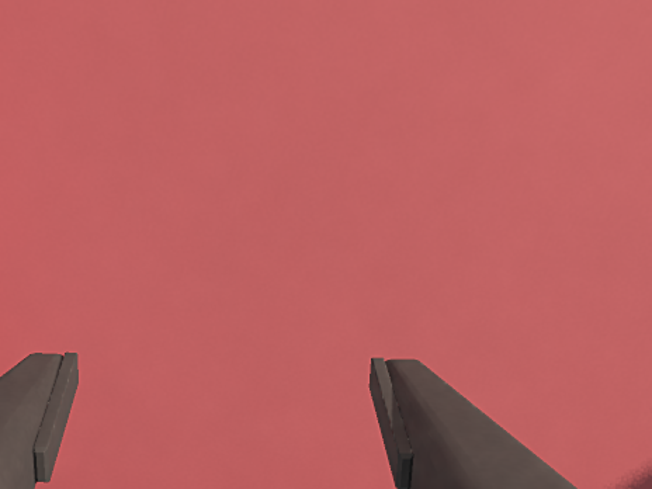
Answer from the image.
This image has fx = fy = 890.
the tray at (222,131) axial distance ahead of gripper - 4.3 cm
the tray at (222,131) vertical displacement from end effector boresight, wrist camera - 1.9 cm up
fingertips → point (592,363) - 8.3 cm
